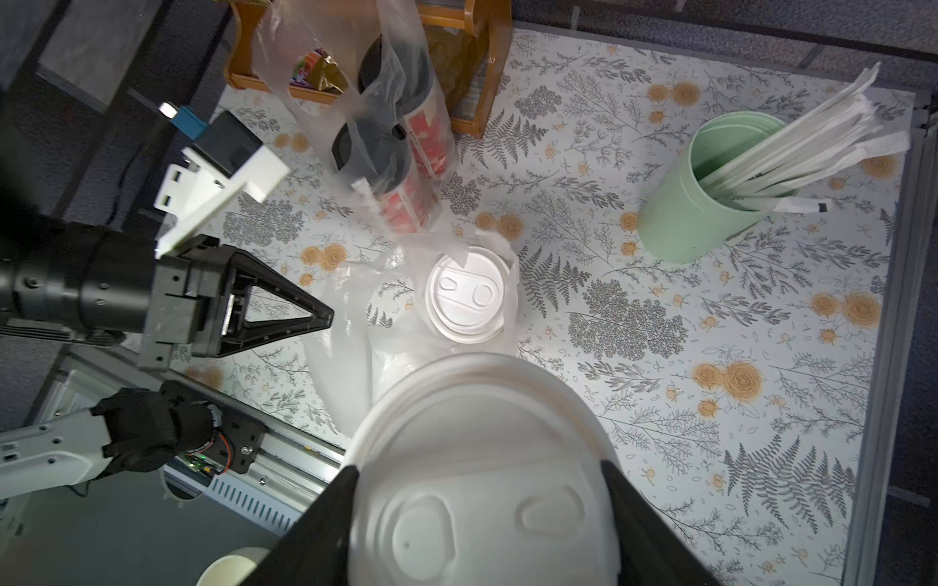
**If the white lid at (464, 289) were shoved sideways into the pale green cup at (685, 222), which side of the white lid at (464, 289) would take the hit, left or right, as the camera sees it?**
right

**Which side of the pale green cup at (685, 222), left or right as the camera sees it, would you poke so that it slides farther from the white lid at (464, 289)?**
left

